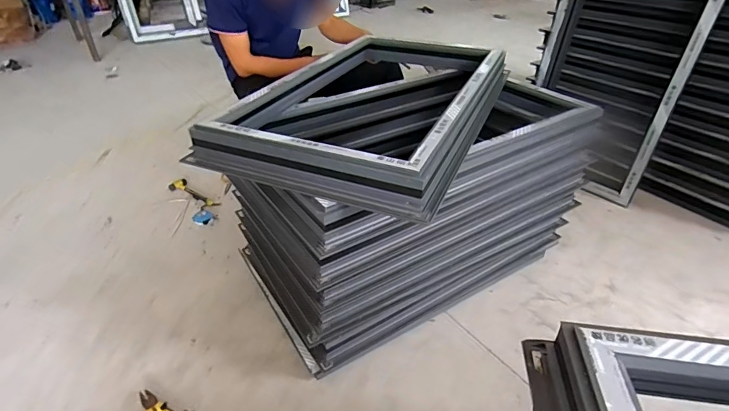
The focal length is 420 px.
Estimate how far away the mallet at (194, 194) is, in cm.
183.9
